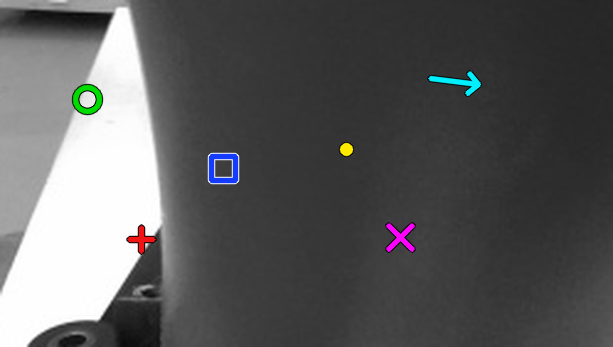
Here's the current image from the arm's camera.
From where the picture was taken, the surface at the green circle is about 35.4 centimeters away.
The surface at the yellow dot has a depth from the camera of 4.4 centimeters.
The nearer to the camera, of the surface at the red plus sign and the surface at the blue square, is the surface at the blue square.
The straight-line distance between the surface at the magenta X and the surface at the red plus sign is 22.8 centimeters.
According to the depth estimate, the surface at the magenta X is 4.7 centimeters from the camera.
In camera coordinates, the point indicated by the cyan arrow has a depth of 4.0 centimeters.
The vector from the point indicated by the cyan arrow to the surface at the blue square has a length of 2.3 centimeters.
